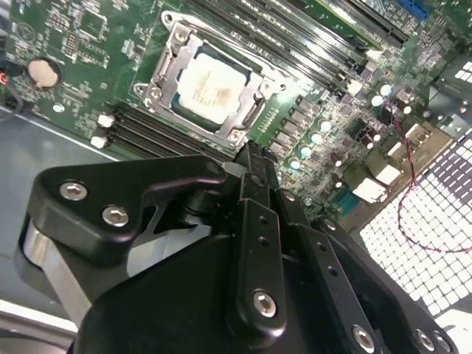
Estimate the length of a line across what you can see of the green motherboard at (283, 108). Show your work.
Actual size ≈ 31.3 cm
Opposite edges: (32, 108), (428, 108)
Apparent size = 428 - 32 = 396 px
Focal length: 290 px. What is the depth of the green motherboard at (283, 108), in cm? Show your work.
Distance from the camera = focal length × actual size / apparent size = 290 × 31.3 / 396 = 22.9 cm
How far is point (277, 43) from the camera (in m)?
0.204
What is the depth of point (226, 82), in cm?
21.2
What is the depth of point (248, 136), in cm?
24.3
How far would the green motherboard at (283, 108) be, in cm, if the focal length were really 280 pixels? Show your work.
Distance from the camera = focal length × actual size / apparent size = 280 × 31.3 / 396 = 22.1 cm
